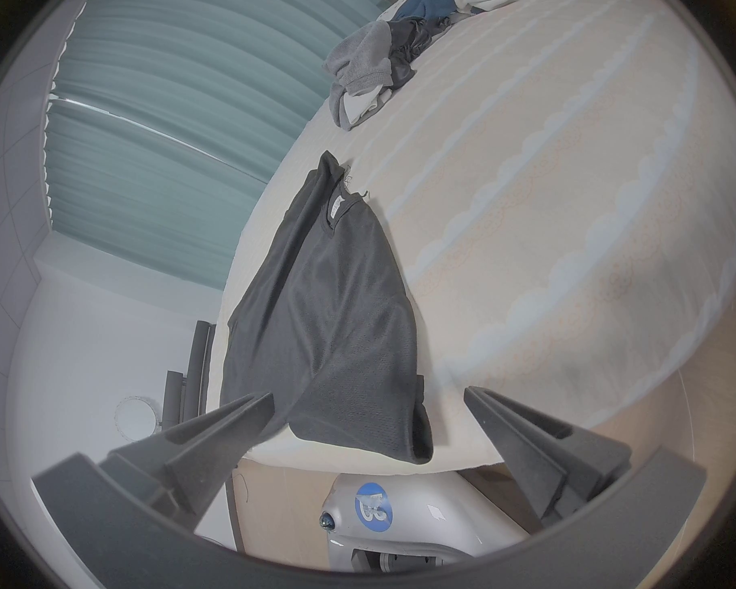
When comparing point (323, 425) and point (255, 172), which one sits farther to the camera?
point (255, 172)

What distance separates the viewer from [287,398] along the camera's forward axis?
24.0cm

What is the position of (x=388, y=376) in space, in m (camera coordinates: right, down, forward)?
(0.013, 0.053, 0.130)

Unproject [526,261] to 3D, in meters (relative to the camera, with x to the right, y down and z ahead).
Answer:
(0.088, -0.018, 0.100)

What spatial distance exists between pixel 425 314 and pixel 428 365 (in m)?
0.035

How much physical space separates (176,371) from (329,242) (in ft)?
8.411

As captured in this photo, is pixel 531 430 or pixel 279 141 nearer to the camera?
pixel 531 430

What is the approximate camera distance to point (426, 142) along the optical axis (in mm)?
189

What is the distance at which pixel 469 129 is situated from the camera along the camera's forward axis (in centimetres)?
14.9

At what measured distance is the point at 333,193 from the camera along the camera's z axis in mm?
296

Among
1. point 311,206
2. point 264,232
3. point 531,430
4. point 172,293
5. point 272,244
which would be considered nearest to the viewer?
point 531,430

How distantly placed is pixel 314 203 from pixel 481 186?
10.75 inches

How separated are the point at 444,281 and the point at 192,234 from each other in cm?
242.8

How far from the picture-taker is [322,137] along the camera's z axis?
0.536m

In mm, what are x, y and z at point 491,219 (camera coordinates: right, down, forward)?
(82, -49, 121)

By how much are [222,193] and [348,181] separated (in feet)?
5.936

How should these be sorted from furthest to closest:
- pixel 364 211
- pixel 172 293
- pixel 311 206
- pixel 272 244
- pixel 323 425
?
pixel 172 293 > pixel 272 244 > pixel 311 206 > pixel 364 211 > pixel 323 425

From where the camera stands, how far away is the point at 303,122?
1182 mm

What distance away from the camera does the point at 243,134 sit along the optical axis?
3.716 feet

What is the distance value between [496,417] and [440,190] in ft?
0.544

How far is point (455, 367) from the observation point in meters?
0.117

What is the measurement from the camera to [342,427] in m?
0.136

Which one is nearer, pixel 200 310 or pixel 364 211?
pixel 364 211
